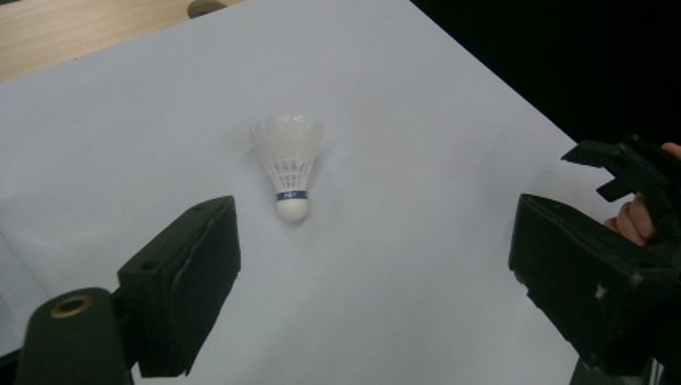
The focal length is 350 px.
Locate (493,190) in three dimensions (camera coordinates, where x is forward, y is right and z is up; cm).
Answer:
(37.9, 16.6, 0.3)

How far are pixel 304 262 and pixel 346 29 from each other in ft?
0.962

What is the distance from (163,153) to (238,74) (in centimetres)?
11.2

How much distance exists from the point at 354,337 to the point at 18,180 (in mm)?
266

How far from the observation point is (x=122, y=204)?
257 millimetres

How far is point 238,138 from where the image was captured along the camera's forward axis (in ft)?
1.020

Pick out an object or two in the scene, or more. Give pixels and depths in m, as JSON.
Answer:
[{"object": "shuttlecock", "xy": [289, 167], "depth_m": 0.276}]

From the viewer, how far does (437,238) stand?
1.080 ft

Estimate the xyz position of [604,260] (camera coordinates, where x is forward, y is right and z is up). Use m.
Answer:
(0.068, 0.052, -0.013)

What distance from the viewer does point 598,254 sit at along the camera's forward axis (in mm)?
69

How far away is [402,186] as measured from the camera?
34.3 centimetres

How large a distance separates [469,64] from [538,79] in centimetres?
18.3

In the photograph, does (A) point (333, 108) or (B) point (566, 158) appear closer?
(B) point (566, 158)

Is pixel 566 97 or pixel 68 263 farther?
pixel 566 97

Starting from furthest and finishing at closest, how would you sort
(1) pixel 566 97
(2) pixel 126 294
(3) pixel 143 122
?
(1) pixel 566 97
(3) pixel 143 122
(2) pixel 126 294

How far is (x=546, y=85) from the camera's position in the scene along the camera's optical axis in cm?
57.0

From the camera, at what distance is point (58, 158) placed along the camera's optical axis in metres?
0.257

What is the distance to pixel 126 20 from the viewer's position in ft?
1.160
